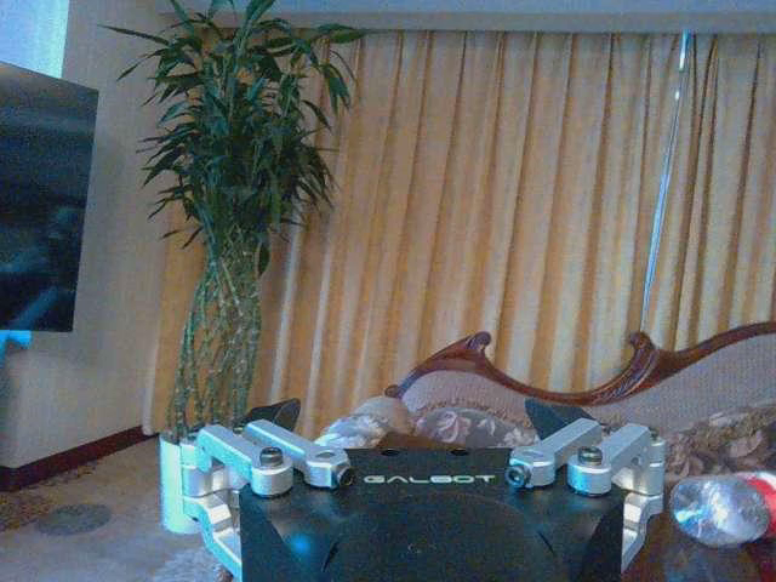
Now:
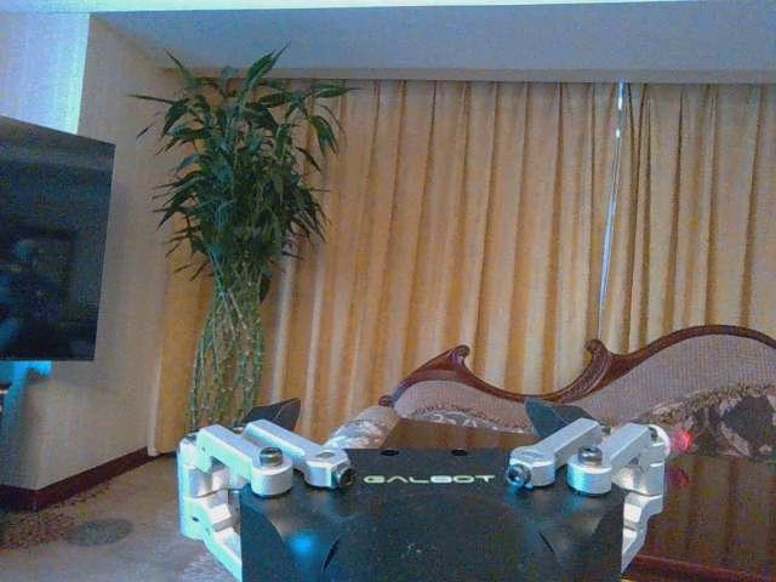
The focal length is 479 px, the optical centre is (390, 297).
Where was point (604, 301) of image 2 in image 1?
[650, 288]
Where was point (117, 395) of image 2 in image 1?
[107, 370]
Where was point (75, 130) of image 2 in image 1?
[59, 73]
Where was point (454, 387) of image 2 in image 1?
[471, 380]
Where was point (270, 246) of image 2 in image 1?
[270, 212]
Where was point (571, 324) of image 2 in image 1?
[610, 313]
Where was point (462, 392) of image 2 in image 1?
[480, 386]
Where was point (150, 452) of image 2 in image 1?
[146, 431]
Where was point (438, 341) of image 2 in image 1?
[457, 326]
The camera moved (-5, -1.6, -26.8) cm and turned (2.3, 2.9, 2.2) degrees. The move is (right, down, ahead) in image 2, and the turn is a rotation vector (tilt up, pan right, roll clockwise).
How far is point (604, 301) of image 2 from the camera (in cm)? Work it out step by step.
Same point in image 1: (650, 288)
Lens distortion: small
Without the rotation = (650, 288) rotated by (-2.3, -2.9, -2.2) degrees = (619, 298)
Parallax in x = 619 − 604 = 15 px
Pixels from centre = 619 − 390 = 229 px
Depth = (focal length × move right − pixels from centre × move ahead) / parallax = (479 × (-5) − 229 × (-26.8)) / 15 = (-2395 − (-6137.2)) / 15 = 3742.2 / 15 = 249.5 cm
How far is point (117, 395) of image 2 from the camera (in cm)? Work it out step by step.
Same point in image 1: (107, 370)
Lens distortion: small
Without the rotation = (107, 370) rotated by (-2.3, -2.9, -2.2) degrees = (74, 404)
Parallax in x = 74 − 117 = -43 px
Pixels from centre = 74 − 390 = -316 px
Depth = (focal length × move right − pixels from centre × move ahead) / parallax = (479 × (-5) − (-316) × (-26.8)) / (-43) = (-2395 − 8468.8) / (-43) = -10863.8 / (-43) = 252.6 cm
